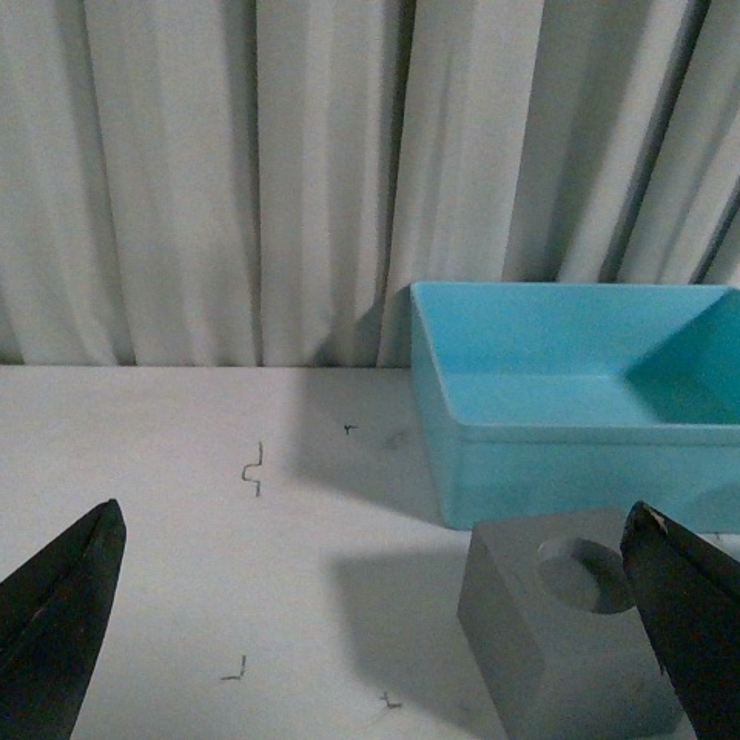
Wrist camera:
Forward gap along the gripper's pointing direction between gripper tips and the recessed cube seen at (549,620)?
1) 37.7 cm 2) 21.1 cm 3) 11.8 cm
3
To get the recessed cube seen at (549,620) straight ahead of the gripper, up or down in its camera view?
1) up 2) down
2
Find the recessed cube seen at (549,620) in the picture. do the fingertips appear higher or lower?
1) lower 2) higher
2
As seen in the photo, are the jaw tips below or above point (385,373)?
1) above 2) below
2
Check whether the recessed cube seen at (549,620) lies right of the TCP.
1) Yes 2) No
1
